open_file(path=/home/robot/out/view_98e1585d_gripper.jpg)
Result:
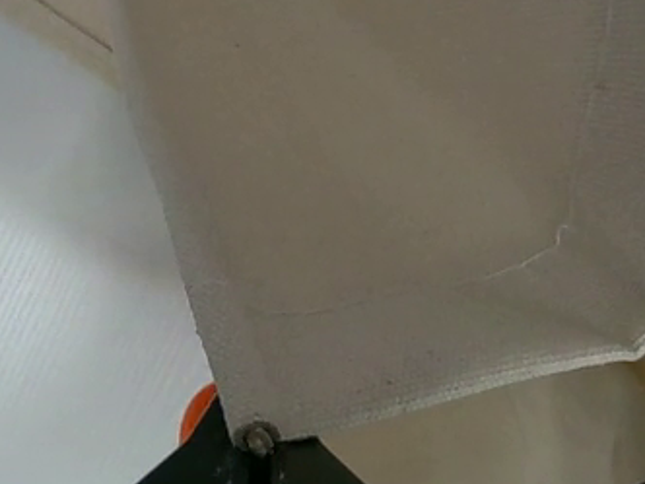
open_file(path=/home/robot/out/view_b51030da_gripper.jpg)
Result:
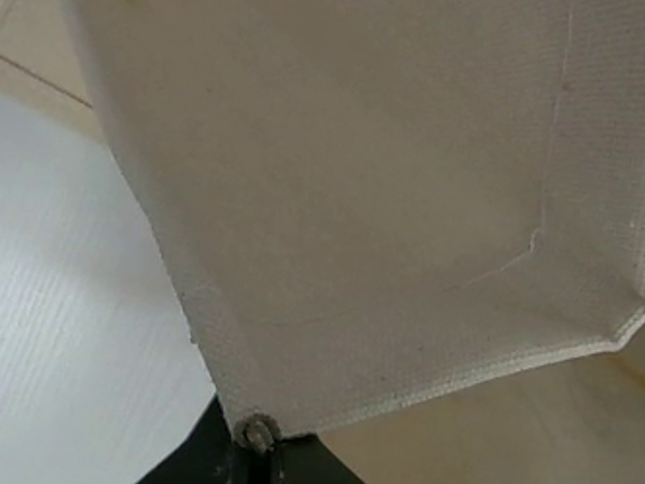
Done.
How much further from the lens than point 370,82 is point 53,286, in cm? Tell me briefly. Estimated 12.8 cm.
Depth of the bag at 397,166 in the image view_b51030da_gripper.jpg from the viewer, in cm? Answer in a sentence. I'd estimate 16.6 cm.
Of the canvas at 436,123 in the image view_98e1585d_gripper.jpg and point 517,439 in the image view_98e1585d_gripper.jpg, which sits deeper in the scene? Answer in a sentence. Point 517,439 in the image view_98e1585d_gripper.jpg is deeper.
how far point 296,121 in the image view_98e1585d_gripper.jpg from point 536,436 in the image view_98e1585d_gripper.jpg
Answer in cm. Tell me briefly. About 13.7 cm.
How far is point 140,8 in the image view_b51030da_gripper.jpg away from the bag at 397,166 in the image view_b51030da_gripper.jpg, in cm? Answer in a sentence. I'd say 12.4 cm.
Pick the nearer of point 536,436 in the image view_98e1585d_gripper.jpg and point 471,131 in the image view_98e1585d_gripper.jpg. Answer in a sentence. Point 471,131 in the image view_98e1585d_gripper.jpg is in front.
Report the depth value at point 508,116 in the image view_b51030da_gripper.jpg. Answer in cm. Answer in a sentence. I'd say 14.7 cm.
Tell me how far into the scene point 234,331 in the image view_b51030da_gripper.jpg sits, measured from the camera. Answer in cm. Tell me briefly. 12.2 cm from the camera.
